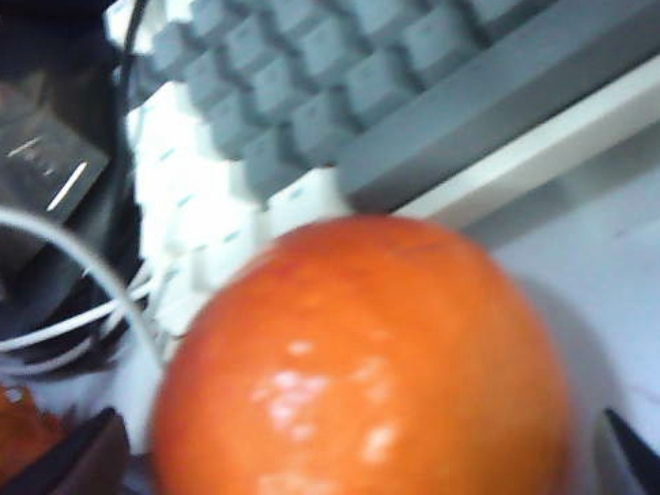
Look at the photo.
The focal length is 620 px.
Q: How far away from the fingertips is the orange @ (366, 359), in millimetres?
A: 17 millimetres.
